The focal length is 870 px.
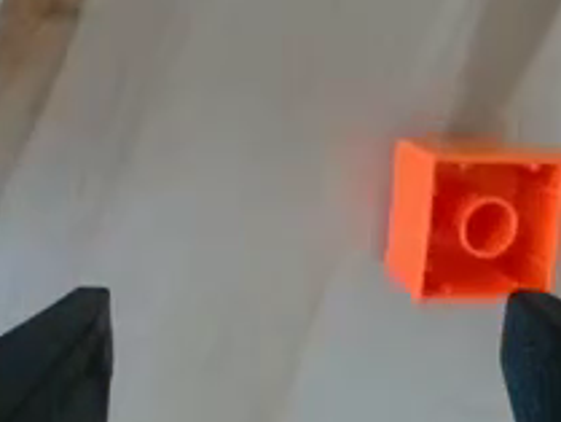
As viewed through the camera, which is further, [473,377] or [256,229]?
[473,377]

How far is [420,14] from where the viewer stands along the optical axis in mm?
194

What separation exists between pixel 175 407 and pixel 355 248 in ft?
0.185

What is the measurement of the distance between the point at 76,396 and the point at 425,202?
0.358ft

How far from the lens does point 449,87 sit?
7.91 inches

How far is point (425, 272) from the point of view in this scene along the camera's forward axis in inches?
7.26

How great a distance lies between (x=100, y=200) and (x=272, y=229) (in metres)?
0.039

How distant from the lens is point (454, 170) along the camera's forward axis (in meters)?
0.186

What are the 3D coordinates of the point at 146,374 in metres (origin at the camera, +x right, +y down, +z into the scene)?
(-0.031, 0.038, 0.201)

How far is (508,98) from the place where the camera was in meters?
0.205

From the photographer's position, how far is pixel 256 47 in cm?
18.7

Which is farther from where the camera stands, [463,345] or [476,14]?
[463,345]

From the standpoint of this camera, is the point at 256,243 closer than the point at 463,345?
Yes

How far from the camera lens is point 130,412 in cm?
20.2

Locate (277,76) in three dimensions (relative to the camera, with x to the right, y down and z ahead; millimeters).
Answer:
(-1, -29, 190)

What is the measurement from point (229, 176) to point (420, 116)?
0.151ft

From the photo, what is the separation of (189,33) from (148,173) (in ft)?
0.103

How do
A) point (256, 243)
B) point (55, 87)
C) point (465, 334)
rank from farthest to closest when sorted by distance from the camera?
1. point (465, 334)
2. point (256, 243)
3. point (55, 87)

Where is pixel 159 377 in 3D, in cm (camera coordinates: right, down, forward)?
(-2.8, 3.8, 20.2)

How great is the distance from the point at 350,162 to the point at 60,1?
0.073 m

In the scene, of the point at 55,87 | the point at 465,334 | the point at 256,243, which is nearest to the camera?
the point at 55,87

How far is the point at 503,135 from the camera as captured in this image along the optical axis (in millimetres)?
208

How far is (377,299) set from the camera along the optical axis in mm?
211
